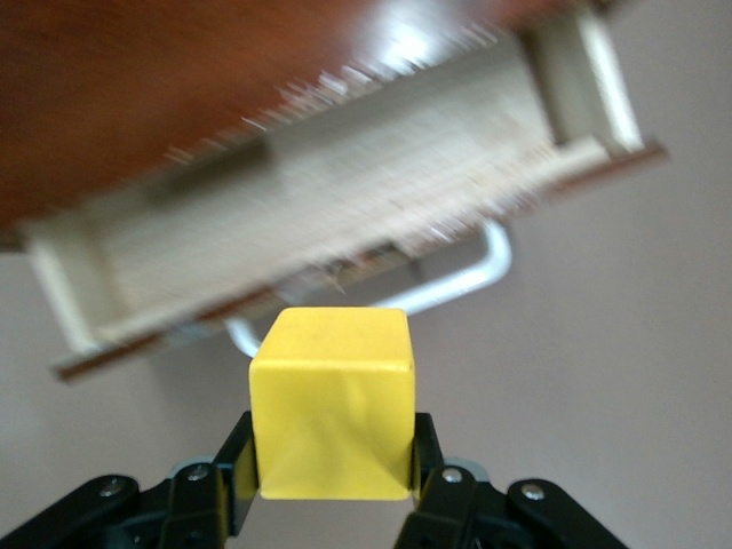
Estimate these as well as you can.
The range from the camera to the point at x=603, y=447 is 425 mm.
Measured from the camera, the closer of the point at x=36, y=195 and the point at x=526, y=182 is the point at x=36, y=195.
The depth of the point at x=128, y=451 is 414 mm.
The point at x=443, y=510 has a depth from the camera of 101 mm.
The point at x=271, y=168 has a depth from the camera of 285 mm.
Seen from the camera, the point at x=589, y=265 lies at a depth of 415 mm.
